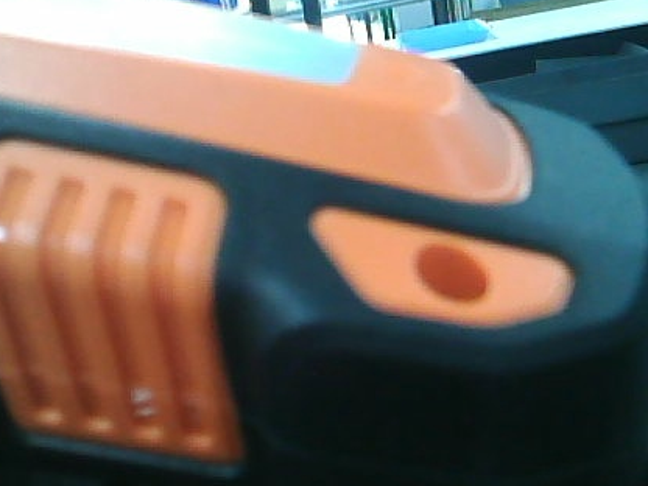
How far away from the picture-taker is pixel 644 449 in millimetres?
68

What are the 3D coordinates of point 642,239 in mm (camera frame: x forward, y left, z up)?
(65, -27, 0)

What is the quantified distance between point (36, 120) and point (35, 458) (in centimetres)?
3.0

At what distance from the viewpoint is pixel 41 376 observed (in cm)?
6.4

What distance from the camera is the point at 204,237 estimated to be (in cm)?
6.0

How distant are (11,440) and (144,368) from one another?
1.5cm

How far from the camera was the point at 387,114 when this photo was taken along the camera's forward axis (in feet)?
0.23

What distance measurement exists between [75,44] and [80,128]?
0.038ft

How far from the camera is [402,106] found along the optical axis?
0.234ft

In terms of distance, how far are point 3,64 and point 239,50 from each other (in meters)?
0.02

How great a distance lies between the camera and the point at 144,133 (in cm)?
6.5

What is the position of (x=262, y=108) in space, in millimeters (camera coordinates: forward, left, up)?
(69, 6, 12)

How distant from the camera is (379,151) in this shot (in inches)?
2.66

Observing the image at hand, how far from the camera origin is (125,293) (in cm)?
5.9

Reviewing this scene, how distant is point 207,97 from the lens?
69 millimetres

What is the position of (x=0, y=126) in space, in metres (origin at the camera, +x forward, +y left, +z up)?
(0.063, 0.027, 0.010)

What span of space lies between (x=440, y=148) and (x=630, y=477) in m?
0.03

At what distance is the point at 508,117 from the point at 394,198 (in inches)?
0.95
